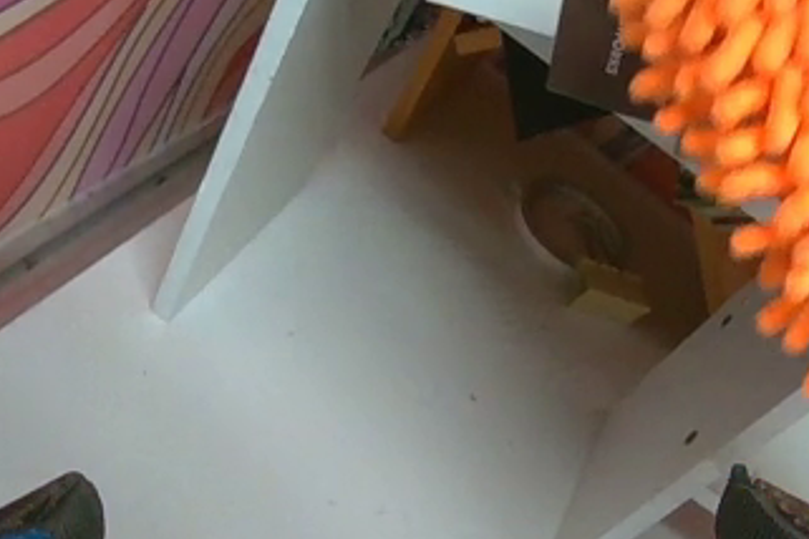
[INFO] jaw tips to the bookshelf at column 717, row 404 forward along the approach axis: 0.194 m
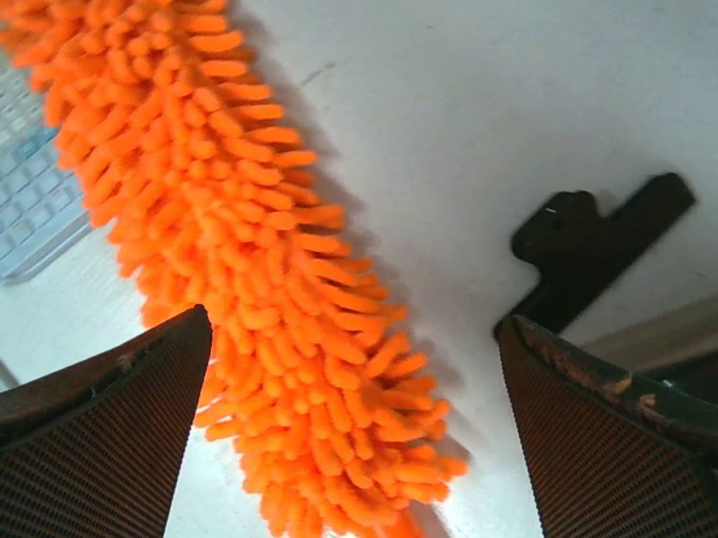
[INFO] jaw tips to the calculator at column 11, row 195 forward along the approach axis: 0.099 m
